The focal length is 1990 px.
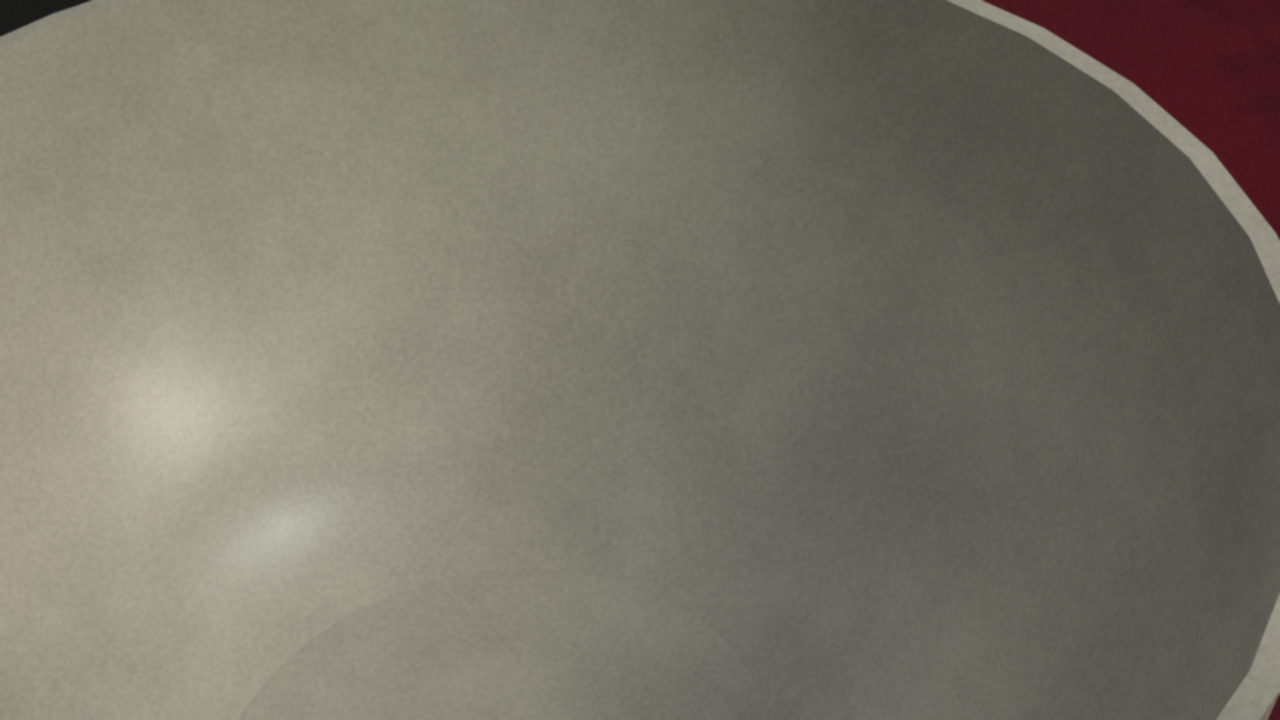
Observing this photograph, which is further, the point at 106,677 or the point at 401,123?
the point at 401,123

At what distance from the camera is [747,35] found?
28.4 centimetres

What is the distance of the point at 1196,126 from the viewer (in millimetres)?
373

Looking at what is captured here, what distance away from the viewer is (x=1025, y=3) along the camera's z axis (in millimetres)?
411

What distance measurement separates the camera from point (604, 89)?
11.60 inches

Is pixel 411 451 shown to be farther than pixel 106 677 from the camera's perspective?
Yes

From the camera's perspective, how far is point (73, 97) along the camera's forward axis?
0.279 meters

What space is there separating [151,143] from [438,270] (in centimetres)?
4.6

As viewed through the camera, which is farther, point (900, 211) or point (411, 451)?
point (411, 451)

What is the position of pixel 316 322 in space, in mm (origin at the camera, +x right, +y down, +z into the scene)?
(-49, -6, 300)

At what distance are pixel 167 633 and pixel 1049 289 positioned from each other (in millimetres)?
131

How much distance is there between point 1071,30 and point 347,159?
0.560 feet

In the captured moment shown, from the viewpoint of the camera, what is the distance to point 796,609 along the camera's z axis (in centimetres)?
27.9

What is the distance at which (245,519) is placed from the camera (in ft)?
0.959

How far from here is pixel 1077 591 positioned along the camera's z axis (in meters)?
0.246

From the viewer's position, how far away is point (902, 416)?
27.9 centimetres

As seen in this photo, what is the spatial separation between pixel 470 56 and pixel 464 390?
5.0 cm

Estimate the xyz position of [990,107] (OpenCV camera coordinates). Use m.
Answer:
(0.046, -0.033, 0.263)

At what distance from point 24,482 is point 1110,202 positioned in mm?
151

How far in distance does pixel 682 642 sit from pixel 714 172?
69 mm

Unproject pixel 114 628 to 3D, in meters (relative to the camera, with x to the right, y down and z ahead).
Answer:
(-0.073, 0.037, 0.277)
